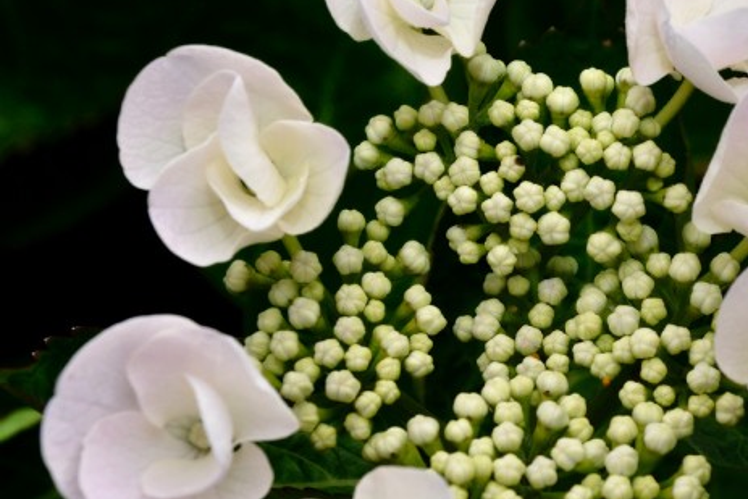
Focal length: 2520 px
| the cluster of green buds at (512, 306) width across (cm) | 5.1 |
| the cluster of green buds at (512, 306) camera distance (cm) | 27.9 |
